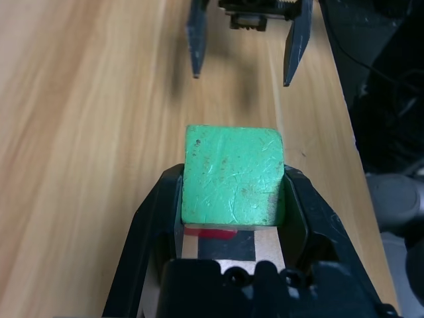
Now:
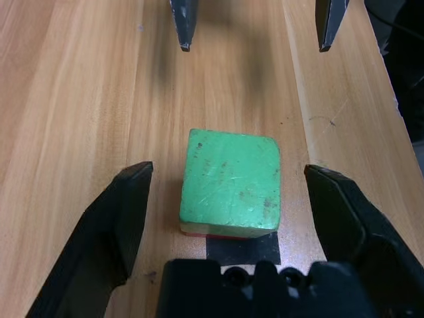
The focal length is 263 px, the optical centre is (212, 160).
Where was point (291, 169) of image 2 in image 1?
hidden
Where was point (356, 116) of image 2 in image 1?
[322, 149]
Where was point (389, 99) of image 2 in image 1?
[348, 136]
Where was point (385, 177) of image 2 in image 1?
[342, 198]
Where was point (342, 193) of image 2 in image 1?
on the gripper
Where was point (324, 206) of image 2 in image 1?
on the gripper
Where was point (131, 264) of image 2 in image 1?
on the gripper
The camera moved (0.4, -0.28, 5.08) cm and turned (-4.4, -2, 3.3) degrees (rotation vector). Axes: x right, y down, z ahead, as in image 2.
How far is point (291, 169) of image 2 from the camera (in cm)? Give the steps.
Match in image 1: hidden, so can't triangulate
Depth ≈ 19.4 cm
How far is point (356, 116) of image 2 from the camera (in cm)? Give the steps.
Match in image 1: (322, 149)
Lens distortion: small
Without the rotation = (322, 149) rotated by (4.4, 2, -3.3) degrees = (332, 122)
Disparity in x = 332 − 356 = -24 px
Pixels from centre = 332 − 212 = 120 px
Depth = (focal length × move right − pixels from centre × move ahead) / disparity = (263 × 0.4 − 120 × 5.08) / (-24) = (105.2 − 609.6) / (-24) = -504.4 / (-24) = 21.0 cm
